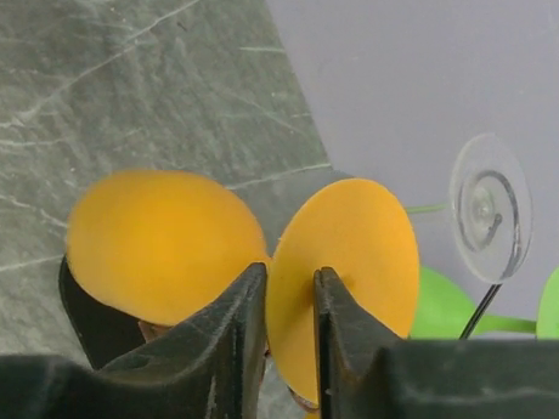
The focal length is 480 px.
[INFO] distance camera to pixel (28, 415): 3 cm.
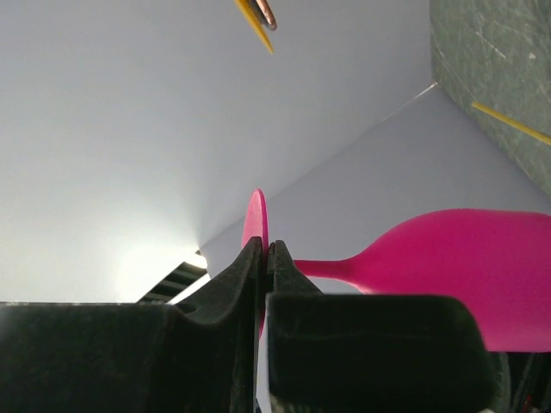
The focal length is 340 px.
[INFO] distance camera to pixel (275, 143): 87 cm.
